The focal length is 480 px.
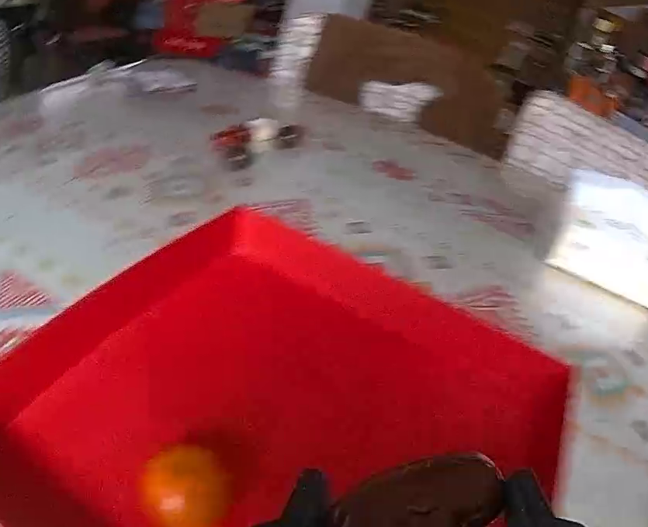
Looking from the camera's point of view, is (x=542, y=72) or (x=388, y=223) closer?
(x=388, y=223)

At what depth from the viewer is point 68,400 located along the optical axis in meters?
0.197

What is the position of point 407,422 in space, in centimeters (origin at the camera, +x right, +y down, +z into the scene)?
(4.1, 7.9, 22.6)

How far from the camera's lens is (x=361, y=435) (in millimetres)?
215

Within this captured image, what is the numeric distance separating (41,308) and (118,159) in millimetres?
217

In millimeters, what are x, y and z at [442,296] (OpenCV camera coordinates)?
(85, 23, 335)

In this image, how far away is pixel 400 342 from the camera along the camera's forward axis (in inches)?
10.90

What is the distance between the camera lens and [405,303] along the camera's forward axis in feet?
0.902

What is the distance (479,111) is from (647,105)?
2.426 m

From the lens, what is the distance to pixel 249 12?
2.438 meters

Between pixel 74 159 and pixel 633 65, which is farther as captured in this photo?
pixel 633 65

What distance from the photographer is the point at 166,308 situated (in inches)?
10.32

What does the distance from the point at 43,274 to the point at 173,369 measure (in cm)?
12.7

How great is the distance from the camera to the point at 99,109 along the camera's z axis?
0.540m

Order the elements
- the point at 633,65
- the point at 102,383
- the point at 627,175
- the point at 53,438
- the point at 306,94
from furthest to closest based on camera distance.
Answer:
1. the point at 633,65
2. the point at 627,175
3. the point at 306,94
4. the point at 102,383
5. the point at 53,438

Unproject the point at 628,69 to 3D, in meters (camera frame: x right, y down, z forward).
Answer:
(1.826, -1.359, 2.438)

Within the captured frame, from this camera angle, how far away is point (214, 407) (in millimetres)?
212

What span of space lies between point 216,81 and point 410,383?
63.0 cm

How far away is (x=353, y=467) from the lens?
19.9 centimetres

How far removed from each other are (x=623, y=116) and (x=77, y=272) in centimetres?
294.2

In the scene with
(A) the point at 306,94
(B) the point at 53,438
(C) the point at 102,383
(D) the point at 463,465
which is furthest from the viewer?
(A) the point at 306,94

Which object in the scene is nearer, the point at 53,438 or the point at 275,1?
the point at 53,438
